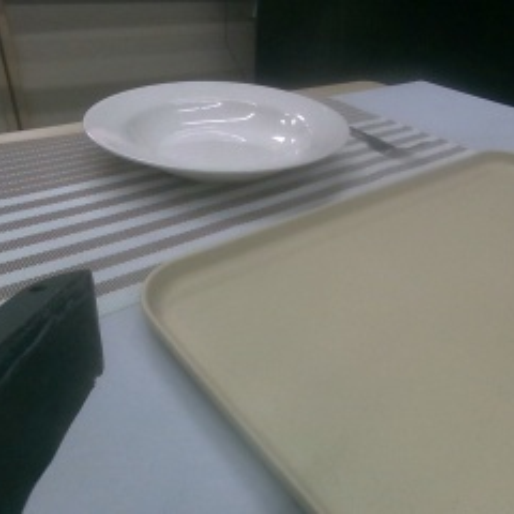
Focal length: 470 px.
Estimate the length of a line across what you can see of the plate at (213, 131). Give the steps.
Physical size ≈ 20.4 cm
Edge pixels: (86, 131), (348, 131)
Apparent size = 348 - 86 = 262 px
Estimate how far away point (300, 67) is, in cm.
152.8
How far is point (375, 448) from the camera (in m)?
0.18
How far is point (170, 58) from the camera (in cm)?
162.0
